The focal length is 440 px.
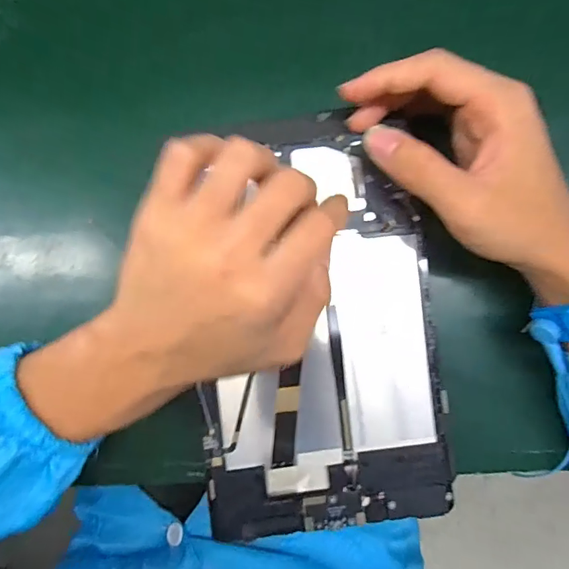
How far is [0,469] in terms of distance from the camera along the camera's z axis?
0.205 meters

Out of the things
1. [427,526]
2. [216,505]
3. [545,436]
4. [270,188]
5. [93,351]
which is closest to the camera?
[270,188]

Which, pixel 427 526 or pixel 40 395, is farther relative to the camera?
pixel 427 526

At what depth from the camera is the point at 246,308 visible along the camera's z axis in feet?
0.644

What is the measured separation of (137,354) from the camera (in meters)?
0.218

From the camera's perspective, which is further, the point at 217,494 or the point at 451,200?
the point at 217,494

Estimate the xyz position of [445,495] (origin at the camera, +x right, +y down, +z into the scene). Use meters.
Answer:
(0.100, 0.131, 0.269)

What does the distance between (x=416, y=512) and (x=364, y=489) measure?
34 millimetres

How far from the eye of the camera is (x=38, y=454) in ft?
0.709

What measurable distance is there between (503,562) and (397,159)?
1.194 meters

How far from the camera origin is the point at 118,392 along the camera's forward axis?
8.77 inches

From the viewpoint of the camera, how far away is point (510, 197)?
0.230 meters

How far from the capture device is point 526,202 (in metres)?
0.232

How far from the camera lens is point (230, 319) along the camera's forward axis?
201 mm

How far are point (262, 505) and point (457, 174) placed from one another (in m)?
0.222

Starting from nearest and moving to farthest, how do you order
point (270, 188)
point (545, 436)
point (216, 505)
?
point (270, 188)
point (216, 505)
point (545, 436)

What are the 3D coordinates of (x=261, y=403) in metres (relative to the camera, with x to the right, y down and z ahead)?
(-0.014, 0.074, 0.269)

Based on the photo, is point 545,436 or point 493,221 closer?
point 493,221

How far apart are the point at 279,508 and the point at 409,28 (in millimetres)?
964

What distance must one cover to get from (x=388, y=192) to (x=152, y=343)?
0.169 metres

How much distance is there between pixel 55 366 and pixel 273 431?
129 mm

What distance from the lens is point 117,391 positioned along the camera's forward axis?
222 mm

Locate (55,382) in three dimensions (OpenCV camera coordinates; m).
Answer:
(-0.117, 0.050, 0.221)
